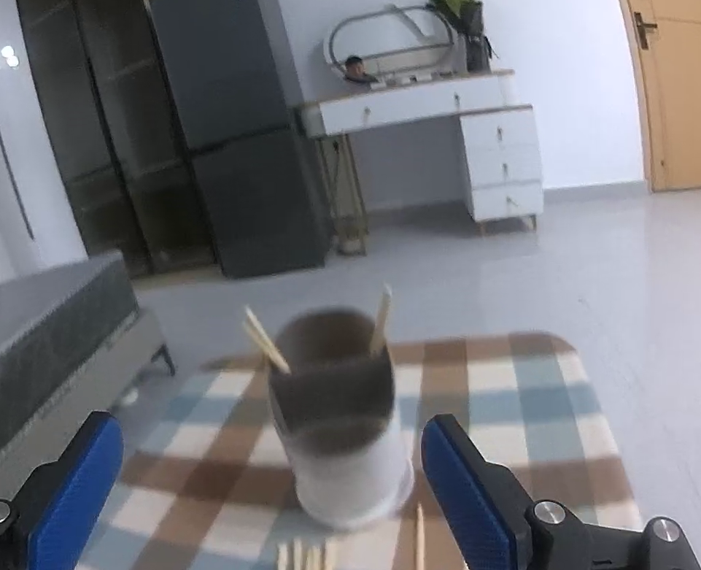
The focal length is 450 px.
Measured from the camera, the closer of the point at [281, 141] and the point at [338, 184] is the point at [281, 141].
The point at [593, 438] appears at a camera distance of 0.41 meters.
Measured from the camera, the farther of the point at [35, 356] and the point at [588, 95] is the point at [588, 95].
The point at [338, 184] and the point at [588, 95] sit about 1.47 meters from each other.
